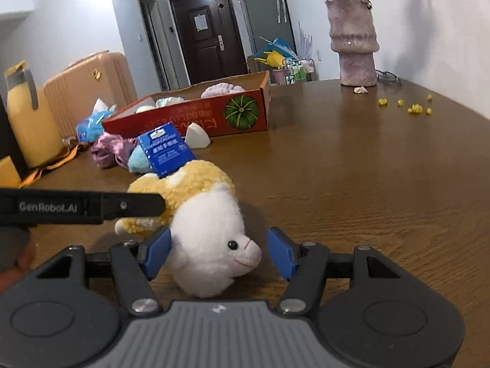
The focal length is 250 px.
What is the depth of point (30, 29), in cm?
243.3
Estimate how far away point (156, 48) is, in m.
3.628
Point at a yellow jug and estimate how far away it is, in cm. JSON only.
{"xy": [29, 124], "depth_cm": 55.0}
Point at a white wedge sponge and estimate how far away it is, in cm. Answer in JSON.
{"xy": [197, 137], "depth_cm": 39.5}
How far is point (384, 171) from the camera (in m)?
0.231
